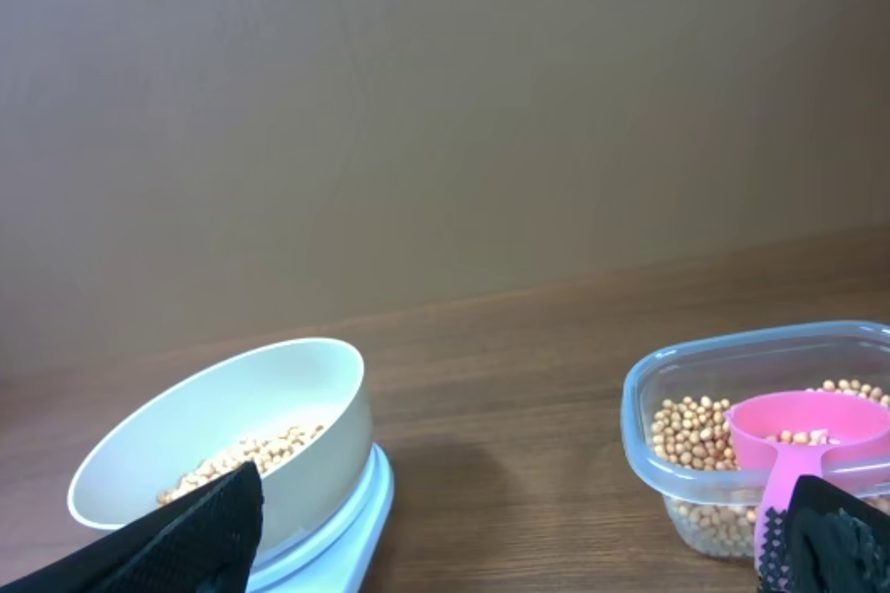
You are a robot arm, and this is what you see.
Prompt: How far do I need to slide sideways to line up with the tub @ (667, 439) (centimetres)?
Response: Right: 8.0 centimetres.

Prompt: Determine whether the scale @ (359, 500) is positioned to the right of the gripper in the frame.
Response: No.

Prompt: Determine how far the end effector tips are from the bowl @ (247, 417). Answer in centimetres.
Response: 36.3 centimetres.

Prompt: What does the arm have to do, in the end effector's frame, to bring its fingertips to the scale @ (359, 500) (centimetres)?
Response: Left: 10.2 centimetres, then down: 17.5 centimetres, then forward: 17.6 centimetres.

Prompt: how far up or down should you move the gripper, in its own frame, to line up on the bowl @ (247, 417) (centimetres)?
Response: Down: 16.9 centimetres.

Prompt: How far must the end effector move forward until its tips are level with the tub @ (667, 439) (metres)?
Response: 0.180 metres.

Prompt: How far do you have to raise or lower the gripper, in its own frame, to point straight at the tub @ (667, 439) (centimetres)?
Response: Down: 13.1 centimetres.

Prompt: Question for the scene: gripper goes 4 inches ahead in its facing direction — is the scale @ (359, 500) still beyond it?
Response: Yes.

